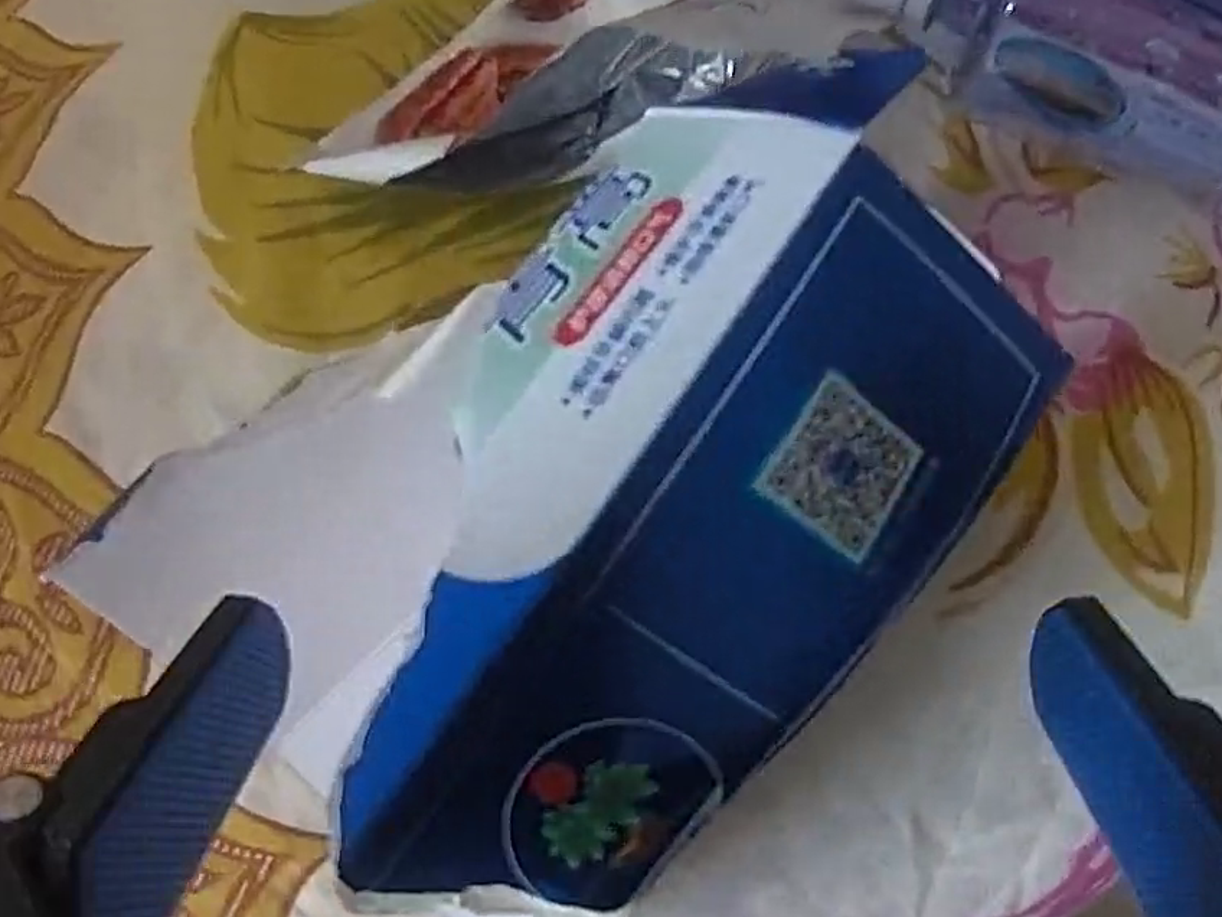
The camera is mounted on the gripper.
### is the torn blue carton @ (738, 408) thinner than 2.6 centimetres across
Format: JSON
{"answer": false}

